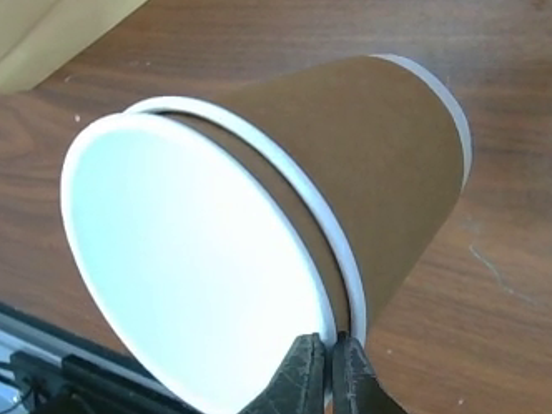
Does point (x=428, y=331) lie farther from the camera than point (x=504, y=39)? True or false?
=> true
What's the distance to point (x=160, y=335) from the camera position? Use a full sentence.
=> The z-distance from the camera to point (x=160, y=335) is 7.3 inches.
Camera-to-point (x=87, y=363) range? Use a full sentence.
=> Along the camera's viewing axis, point (x=87, y=363) is 22.7 inches out.
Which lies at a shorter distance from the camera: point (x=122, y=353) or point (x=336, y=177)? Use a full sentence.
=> Between point (x=122, y=353) and point (x=336, y=177), the lens is nearest to point (x=336, y=177).
